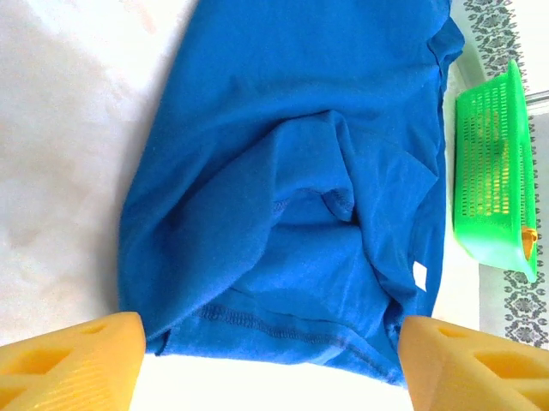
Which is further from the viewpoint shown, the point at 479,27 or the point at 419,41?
the point at 479,27

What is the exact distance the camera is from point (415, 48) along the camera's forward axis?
15.61 inches

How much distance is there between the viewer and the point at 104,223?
149mm

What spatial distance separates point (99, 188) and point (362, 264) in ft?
0.76

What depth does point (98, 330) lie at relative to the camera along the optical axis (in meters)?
0.08

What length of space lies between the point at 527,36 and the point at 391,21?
508 mm

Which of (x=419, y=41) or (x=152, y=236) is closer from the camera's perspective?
(x=152, y=236)

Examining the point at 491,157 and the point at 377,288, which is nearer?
the point at 377,288

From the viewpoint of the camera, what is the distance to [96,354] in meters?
0.07

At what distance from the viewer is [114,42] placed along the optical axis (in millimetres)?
157

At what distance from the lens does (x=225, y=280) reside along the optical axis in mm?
159

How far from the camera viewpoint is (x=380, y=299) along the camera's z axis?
0.33 metres

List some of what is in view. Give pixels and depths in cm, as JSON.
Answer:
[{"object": "stitched hem", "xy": [283, 329], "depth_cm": 22.0}]

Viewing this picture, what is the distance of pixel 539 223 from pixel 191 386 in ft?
2.79

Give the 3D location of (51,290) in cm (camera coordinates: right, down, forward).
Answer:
(-8.6, 3.3, 13.2)

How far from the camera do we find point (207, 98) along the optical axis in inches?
7.24

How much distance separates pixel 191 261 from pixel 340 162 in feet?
0.43

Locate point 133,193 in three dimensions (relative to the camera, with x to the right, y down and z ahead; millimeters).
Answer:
(-62, -7, 155)
